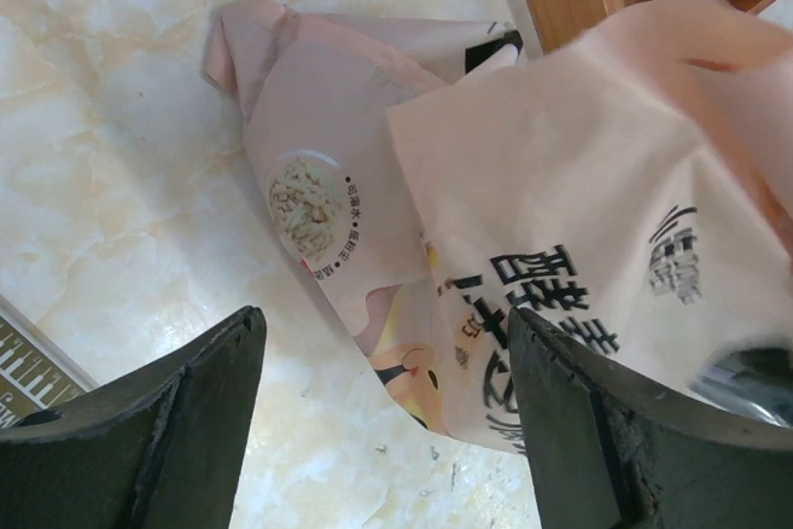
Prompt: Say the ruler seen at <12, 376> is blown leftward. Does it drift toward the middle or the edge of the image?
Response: The edge.

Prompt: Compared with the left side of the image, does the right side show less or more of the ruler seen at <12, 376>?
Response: Less.

